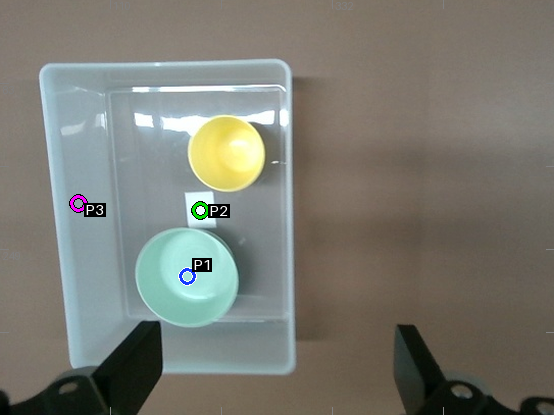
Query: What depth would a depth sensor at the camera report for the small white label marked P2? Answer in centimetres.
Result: Approximately 49.7 centimeters.
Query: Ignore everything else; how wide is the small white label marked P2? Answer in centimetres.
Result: I'd put it at 3.6 centimeters.
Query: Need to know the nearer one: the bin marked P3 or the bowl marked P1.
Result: Going with the bin.
